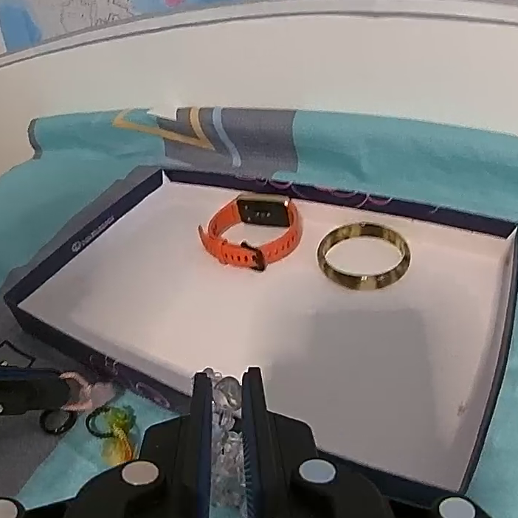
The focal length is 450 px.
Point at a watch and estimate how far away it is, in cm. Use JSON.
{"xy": [251, 208], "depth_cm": 33.9}
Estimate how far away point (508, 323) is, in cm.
19.5
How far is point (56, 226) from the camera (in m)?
0.42
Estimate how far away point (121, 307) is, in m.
0.31
